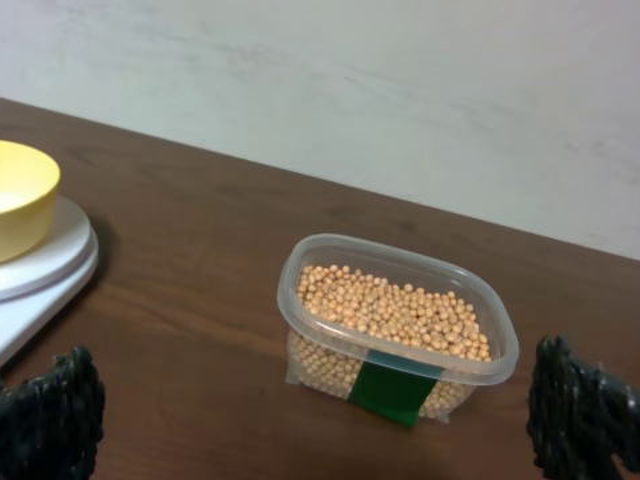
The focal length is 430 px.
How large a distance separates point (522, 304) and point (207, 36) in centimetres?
48.8

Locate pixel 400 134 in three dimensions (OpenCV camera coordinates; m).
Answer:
(0.109, -0.144, 0.588)

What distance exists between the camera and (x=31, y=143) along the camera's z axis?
530mm

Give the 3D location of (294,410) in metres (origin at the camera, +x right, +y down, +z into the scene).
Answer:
(-0.018, 0.113, 0.287)

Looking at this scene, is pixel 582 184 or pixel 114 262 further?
pixel 582 184

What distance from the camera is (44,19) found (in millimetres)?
540

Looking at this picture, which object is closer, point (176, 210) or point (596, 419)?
point (596, 419)

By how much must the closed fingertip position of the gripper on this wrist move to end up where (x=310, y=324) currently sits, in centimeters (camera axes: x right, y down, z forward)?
(-0.3, 1.6, 16.3)

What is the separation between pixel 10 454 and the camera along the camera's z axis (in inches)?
2.72

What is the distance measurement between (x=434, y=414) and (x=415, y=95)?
405 mm

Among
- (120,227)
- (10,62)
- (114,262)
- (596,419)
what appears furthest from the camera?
(10,62)

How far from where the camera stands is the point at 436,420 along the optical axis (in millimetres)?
305

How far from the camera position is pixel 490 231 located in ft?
2.005

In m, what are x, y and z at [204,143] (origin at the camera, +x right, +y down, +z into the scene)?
(-0.165, -0.138, 0.612)

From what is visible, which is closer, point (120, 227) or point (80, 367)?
point (80, 367)

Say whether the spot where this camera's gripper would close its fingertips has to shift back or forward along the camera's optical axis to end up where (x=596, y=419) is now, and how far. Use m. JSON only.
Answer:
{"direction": "back", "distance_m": 0.023}

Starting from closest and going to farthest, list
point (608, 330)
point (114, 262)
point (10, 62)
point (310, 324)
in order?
1. point (310, 324)
2. point (114, 262)
3. point (608, 330)
4. point (10, 62)

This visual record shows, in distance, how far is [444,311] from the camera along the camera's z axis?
328 mm

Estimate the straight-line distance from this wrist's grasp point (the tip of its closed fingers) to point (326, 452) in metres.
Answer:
0.197

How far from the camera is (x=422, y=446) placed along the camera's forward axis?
0.934ft

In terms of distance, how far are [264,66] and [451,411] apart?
0.453 m

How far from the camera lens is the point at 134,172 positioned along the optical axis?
0.524 m

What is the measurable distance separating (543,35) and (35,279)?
0.583 meters

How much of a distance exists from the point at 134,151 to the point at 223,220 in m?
0.203

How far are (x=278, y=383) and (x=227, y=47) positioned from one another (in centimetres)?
43.1

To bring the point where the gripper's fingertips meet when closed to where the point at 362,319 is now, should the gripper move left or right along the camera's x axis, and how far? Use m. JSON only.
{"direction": "right", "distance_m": 0.031}

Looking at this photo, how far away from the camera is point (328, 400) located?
300 mm
